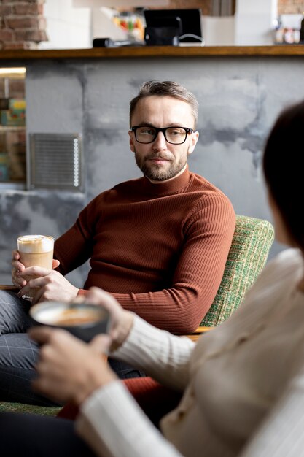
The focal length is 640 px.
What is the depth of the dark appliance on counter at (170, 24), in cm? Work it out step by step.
Edges: (145, 27), (201, 26)
Real size ≈ 36.0 cm
Size in pixels = √((201 − 145)² + (27 − 26)²) = 56 px
Distance = focal length × real size / size in pixels = 640 × 36.0 / 56 = 411.4 cm
